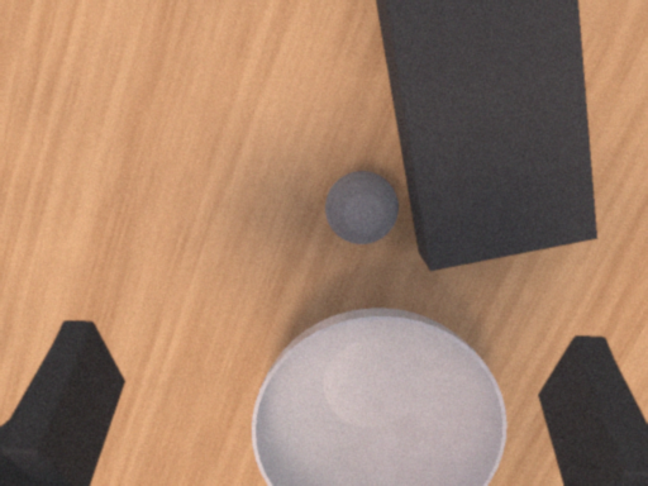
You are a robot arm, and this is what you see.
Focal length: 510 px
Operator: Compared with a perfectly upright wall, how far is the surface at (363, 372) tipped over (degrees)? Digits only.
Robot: 90
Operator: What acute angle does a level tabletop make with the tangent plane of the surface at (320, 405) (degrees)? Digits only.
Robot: 32
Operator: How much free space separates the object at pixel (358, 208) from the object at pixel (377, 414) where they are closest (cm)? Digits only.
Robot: 3.5
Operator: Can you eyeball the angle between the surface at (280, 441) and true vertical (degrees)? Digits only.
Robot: 30
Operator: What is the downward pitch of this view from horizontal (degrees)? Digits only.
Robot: 76
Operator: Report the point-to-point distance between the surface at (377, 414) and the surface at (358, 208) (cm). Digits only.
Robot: 14.6
